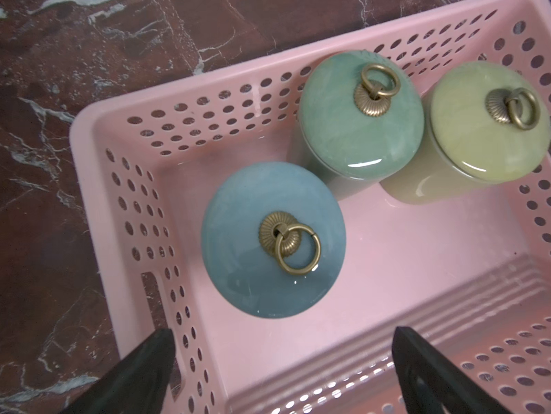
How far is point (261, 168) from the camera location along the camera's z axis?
0.129 metres

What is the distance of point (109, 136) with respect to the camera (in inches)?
5.78

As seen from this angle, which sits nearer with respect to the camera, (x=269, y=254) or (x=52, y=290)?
(x=269, y=254)

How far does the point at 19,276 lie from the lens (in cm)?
19.7

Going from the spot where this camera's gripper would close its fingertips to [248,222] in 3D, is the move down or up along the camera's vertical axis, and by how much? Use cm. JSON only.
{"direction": "up", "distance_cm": 4.3}

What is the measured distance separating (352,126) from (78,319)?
0.821 feet

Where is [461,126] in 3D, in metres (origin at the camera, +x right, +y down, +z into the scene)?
(0.113, -0.046, 0.137)

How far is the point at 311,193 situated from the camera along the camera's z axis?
127 mm

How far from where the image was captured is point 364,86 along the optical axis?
128mm

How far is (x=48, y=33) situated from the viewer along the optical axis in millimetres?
231

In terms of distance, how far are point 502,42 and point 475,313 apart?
225 mm

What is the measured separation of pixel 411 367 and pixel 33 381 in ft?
0.881

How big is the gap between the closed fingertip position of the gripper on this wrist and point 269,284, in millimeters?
25

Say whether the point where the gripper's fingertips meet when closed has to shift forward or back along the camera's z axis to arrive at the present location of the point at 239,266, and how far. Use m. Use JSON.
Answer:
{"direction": "forward", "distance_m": 0.021}

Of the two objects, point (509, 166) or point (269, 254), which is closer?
point (269, 254)

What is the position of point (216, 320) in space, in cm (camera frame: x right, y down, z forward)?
(-4.9, 8.9, 19.7)

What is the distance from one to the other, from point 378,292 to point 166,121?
0.216 metres

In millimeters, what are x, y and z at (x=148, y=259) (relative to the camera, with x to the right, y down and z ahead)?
(-80, 31, 150)

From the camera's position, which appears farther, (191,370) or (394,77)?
(191,370)

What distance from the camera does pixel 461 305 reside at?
21.0 cm

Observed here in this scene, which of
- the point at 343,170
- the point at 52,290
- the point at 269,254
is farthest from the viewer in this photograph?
the point at 52,290

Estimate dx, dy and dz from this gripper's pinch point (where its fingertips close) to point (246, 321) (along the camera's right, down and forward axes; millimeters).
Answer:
(-28, 40, 102)

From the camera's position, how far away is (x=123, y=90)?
0.743ft

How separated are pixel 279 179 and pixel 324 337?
14.6 centimetres

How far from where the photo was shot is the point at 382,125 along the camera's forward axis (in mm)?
132

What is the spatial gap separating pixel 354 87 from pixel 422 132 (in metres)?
0.052

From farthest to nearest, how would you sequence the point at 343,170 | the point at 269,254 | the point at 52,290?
1. the point at 52,290
2. the point at 343,170
3. the point at 269,254
